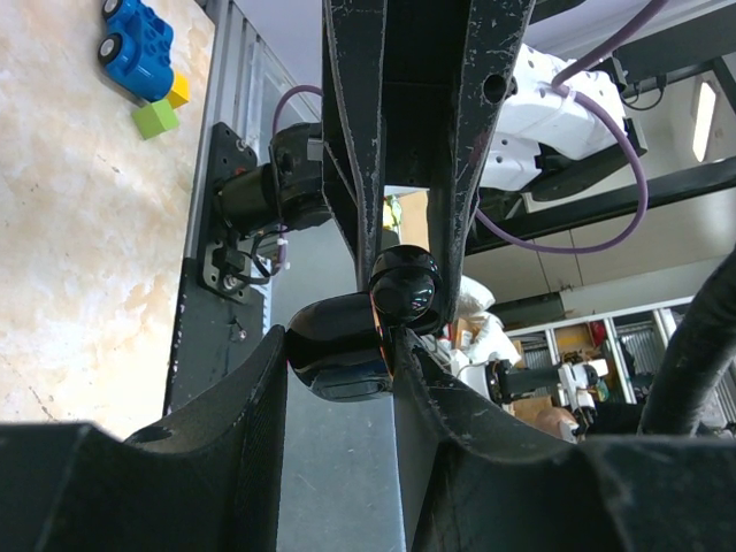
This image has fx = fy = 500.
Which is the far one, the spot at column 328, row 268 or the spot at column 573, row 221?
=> spot at column 573, row 221
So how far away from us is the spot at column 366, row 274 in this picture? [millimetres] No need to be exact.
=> 170
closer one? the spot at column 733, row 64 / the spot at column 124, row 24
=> spot at column 124, row 24
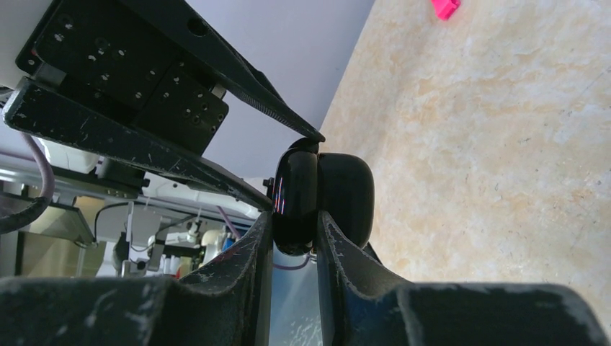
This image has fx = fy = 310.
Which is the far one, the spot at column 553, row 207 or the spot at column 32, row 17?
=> spot at column 553, row 207
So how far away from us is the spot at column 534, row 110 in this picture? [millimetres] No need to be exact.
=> 298
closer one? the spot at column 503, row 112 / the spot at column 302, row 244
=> spot at column 302, row 244
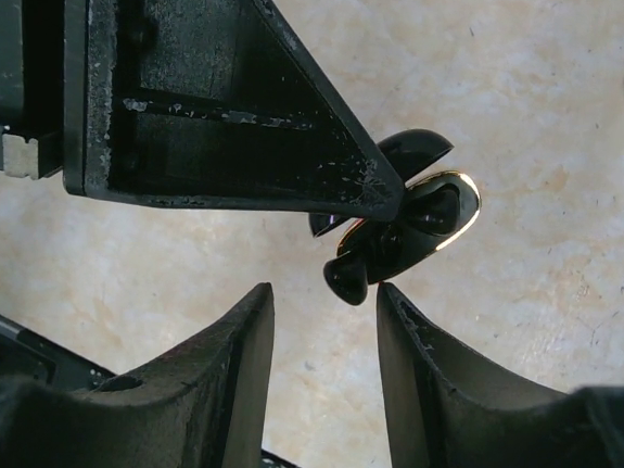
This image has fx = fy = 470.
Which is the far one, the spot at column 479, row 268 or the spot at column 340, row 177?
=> spot at column 479, row 268
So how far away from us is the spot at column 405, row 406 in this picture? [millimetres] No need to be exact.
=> 89
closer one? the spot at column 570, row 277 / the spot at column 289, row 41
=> spot at column 289, row 41
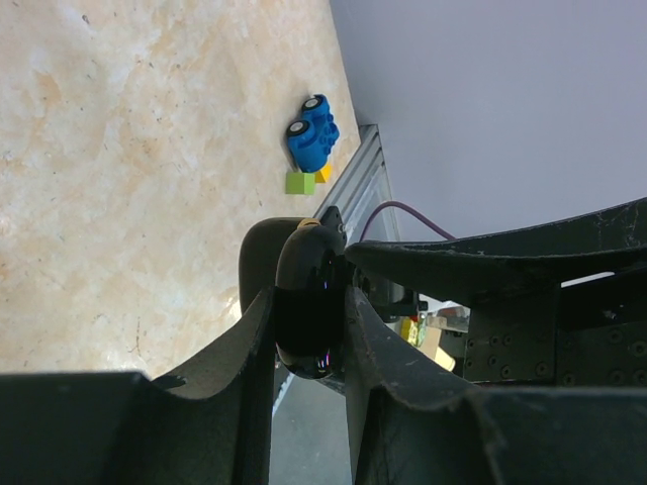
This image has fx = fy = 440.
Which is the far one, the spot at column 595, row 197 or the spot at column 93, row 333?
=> spot at column 595, row 197
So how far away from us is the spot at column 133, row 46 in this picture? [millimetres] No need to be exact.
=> 319
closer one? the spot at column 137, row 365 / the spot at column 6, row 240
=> spot at column 6, row 240
